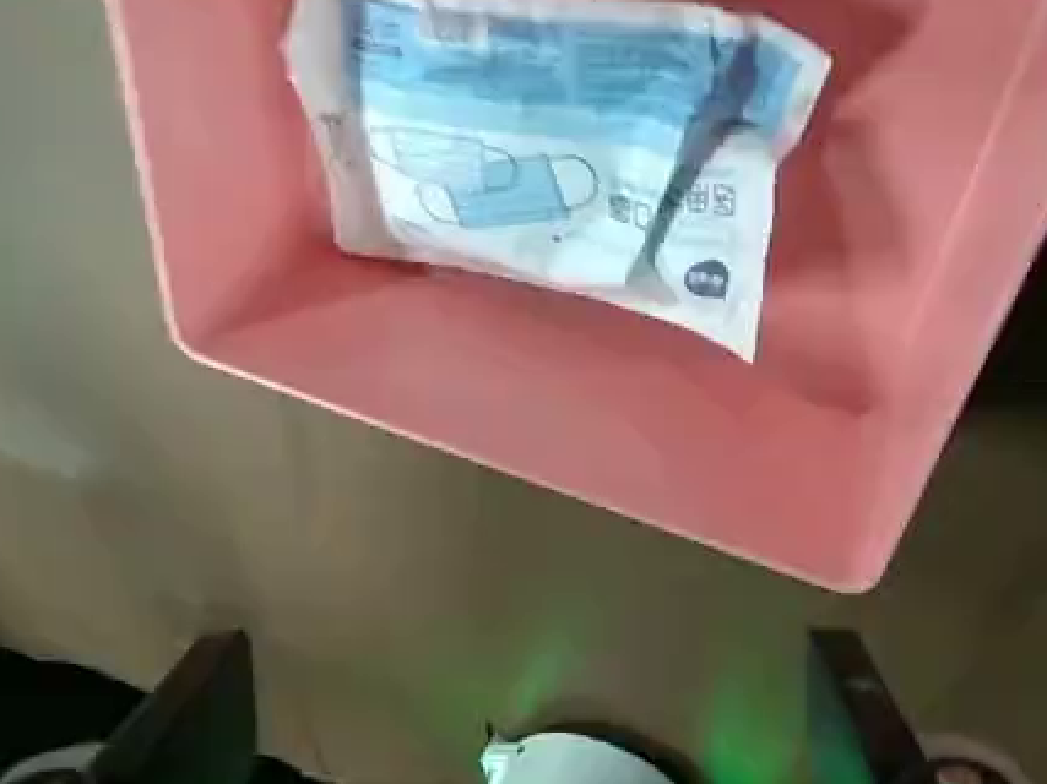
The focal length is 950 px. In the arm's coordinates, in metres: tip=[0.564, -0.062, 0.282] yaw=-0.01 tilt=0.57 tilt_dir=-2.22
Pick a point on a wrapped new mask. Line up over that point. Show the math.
Wrapped new mask: pixel (550, 162)
Spot straight below the gripper: (804, 115)
Error right in the picture ≈ -0.103 m
Error up in the picture ≈ -0.034 m
Picture right, in the arm's axes = (cos(yaw), sin(yaw)) = (cos(-0.01), sin(-0.01)) = (1.000, -0.010)
Picture up, in the arm's axes = (-sin(yaw), cos(yaw)) = (0.010, 1.000)
Move = error right × picture right + error up × picture up = -0.103 × (1.000, -0.010) + (-0.034) × (0.010, 1.000) = (-0.103, -0.033) m
Target = tip + move = (0.564, -0.062) + (-0.103, -0.033) = (0.461, -0.095) m
Distance to move = √((-0.103)² + (-0.033)²) = 0.108 m
Lined up before moving (within 0.02 m)? 0.108 ≥ 0.02, so no
